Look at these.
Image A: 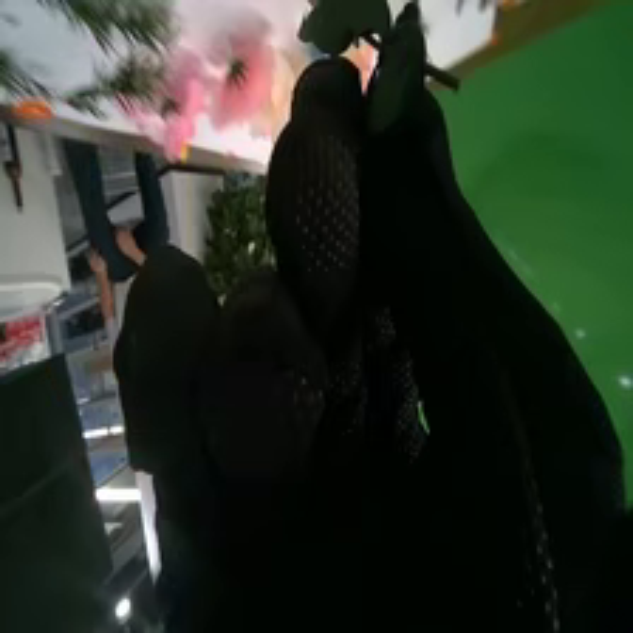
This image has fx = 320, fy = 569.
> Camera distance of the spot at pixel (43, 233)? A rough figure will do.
1822mm
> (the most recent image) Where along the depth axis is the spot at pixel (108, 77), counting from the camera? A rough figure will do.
214mm
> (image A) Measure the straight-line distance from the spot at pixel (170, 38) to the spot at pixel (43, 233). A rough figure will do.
2205mm
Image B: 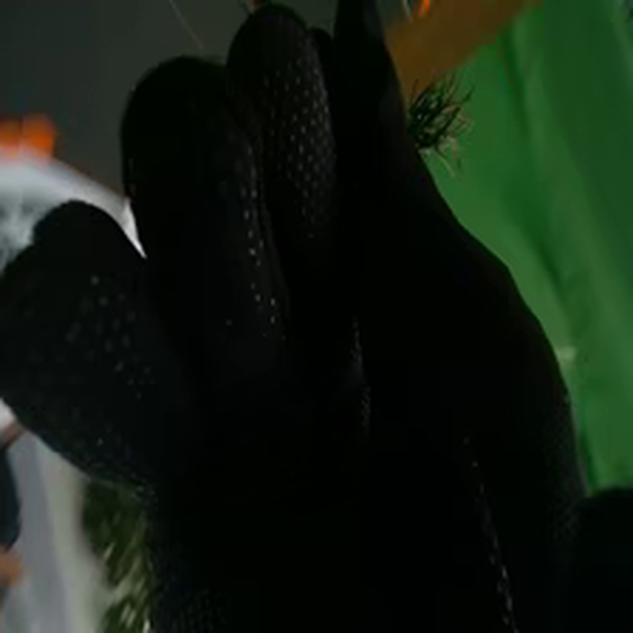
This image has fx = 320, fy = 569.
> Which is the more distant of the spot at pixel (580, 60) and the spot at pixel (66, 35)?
the spot at pixel (580, 60)
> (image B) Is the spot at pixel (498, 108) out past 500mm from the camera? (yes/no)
yes
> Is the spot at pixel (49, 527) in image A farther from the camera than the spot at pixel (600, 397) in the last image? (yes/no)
no
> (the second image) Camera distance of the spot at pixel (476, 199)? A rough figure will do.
1170mm
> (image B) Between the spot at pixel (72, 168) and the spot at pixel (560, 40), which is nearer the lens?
the spot at pixel (72, 168)
